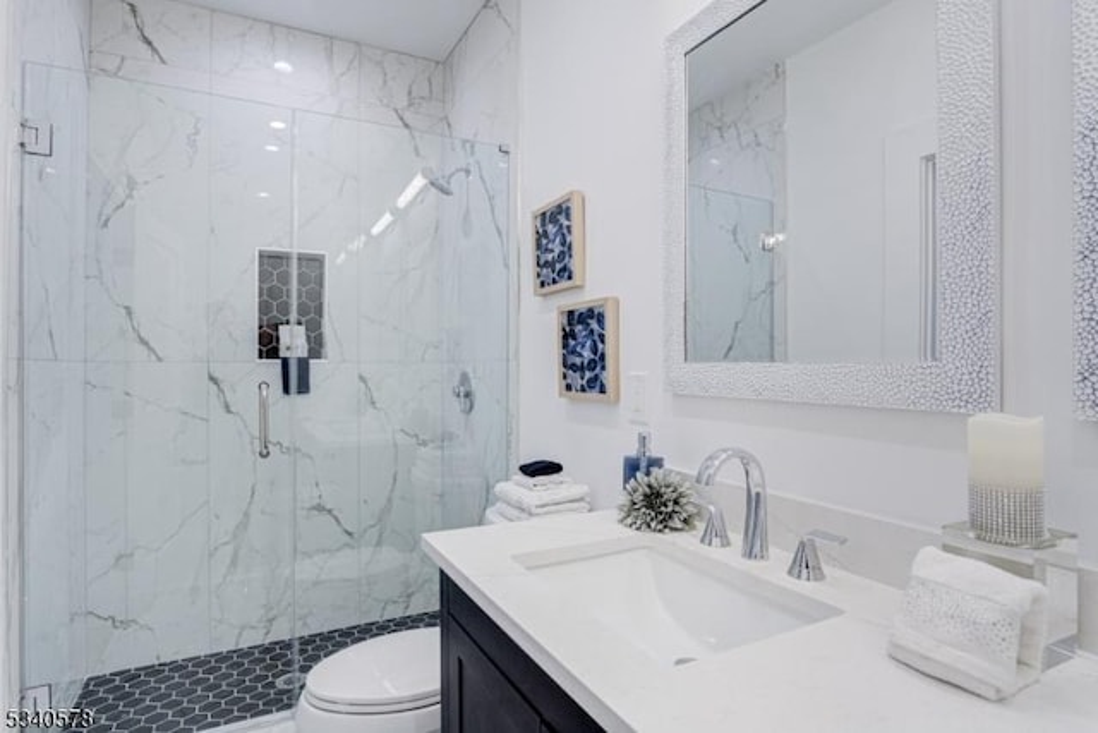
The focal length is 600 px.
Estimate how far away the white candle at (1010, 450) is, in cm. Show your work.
Opposite edges: (967, 450), (1044, 450)
Physical size ≈ 8.8 cm
Apparent size = 1044 − 967 = 77 px
Depth = focal length × physical size / apparent size = 600 × 8.8 / 77 = 68.6 cm
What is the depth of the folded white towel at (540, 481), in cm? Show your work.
Opposite edges: (511, 482), (571, 482)
Physical size ≈ 16.9 cm
Apparent size = 571 − 511 = 60 px
Depth = focal length × physical size / apparent size = 600 × 16.9 / 60 = 169.0 cm
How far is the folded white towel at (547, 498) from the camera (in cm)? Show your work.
Opposite edges: (493, 498), (590, 500)
Physical size ≈ 26.0 cm
Apparent size = √((590 − 493)² + (500 − 498)²) = 97 px
Depth = focal length × physical size / apparent size = 600 × 26.0 / 97 = 160.8 cm
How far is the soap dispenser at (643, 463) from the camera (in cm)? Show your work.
Opposite edges: (622, 480), (663, 459)
Physical size ≈ 10.6 cm
Apparent size = √((663 − 622)² + (480 − 459)²) = 46 px
Depth = focal length × physical size / apparent size = 600 × 10.6 / 46 = 138.3 cm
